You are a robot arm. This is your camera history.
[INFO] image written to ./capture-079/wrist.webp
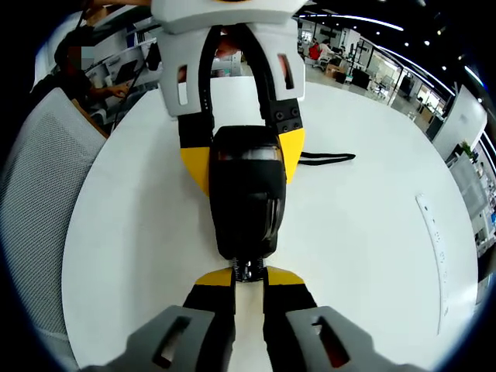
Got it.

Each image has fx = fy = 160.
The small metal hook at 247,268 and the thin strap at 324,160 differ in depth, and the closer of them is the small metal hook.
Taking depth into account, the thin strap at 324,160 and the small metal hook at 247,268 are 165 mm apart.
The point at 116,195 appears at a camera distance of 156 mm.
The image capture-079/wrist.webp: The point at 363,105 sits 376 mm from the camera.
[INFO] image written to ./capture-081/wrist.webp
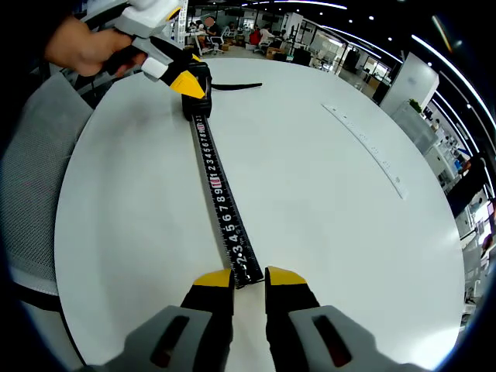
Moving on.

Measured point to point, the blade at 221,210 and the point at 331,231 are 123 mm apart.
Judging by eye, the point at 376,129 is 372 mm from the camera.
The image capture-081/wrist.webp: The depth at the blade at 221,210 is 147 mm.
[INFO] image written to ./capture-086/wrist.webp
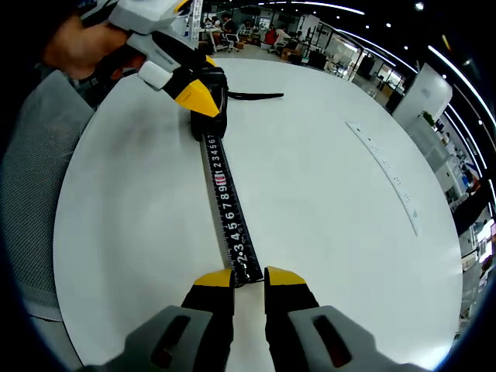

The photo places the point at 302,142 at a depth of 233 mm.
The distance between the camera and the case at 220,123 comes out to 187 mm.
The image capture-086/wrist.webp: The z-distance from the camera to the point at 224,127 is 195 mm.
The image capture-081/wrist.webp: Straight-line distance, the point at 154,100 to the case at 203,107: 150 mm.
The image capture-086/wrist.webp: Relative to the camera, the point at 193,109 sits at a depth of 146 mm.
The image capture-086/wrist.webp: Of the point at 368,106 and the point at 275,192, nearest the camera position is the point at 275,192.
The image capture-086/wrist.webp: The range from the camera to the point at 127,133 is 191 mm.
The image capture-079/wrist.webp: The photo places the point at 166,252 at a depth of 128 mm.
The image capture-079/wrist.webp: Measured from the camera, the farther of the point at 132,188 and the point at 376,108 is the point at 376,108.
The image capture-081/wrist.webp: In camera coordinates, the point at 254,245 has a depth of 146 mm.
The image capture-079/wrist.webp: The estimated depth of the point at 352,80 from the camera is 2981 mm.
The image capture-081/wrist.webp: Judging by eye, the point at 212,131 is 220 mm from the camera.
